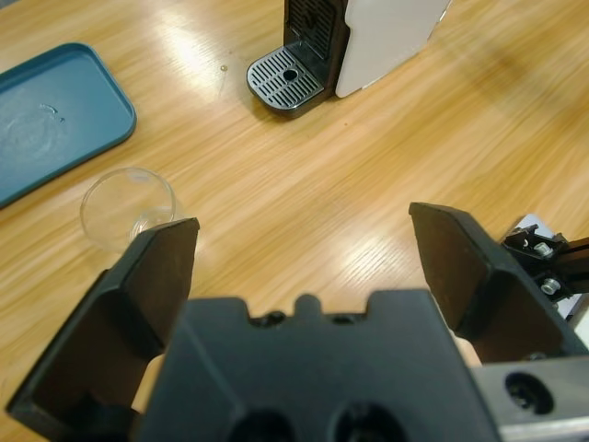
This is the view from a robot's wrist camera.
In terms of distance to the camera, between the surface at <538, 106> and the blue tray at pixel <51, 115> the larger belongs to the surface at <538, 106>.
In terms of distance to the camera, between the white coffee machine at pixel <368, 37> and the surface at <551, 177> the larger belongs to the surface at <551, 177>.
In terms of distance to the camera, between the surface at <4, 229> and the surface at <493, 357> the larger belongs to the surface at <4, 229>.
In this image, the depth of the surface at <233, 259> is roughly 29.9 cm.
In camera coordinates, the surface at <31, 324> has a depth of 26.1 cm.
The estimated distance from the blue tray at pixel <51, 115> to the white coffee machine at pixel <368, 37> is 38.3 cm.
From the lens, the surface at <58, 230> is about 28.8 cm away.
